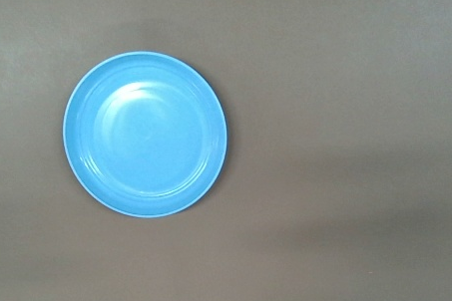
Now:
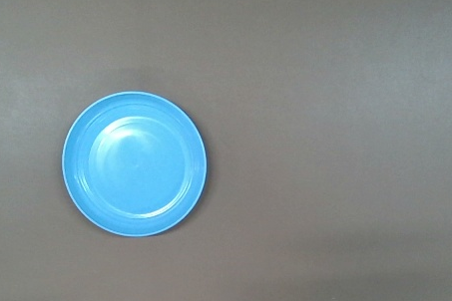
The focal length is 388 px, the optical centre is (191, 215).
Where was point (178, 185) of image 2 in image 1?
[195, 158]
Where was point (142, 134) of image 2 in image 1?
[151, 100]
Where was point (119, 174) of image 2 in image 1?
[128, 149]
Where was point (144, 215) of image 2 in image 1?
[159, 193]
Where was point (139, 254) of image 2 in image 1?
[156, 234]
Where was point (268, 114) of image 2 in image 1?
[298, 68]
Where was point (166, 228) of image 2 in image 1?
[184, 206]
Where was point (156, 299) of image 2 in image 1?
[177, 280]
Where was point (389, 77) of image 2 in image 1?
[448, 12]
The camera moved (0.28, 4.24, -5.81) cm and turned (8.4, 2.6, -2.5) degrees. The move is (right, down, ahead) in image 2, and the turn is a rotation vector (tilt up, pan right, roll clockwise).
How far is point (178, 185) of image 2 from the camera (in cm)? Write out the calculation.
In image 1: (195, 158)
Lens distortion: small
Without the rotation = (195, 158) rotated by (-8.4, -2.6, 2.5) degrees = (179, 215)
Shift in y = 215 - 185 = 30 px
Pixels from centre = 215 - 215 = 0 px
Depth = (focal length * move down - pixels from centre * move ahead) / shift = (388 * 4.24 - 0 * (-5.81)) / 30 = (1645.12 - 0) / 30 = 1645.12 / 30 = 54.8 cm
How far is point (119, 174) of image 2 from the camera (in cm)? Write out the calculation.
In image 1: (128, 149)
Lens distortion: small
Without the rotation = (128, 149) rotated by (-8.4, -2.6, 2.5) degrees = (113, 203)
Shift in y = 203 - 174 = 29 px
Pixels from centre = 203 - 215 = -12 px
Depth = (focal length * move down - pixels from centre * move ahead) / shift = (388 * 4.24 - (-12) * (-5.81)) / 29 = (1645.12 - 69.72) / 29 = 1575.4 / 29 = 54.3 cm
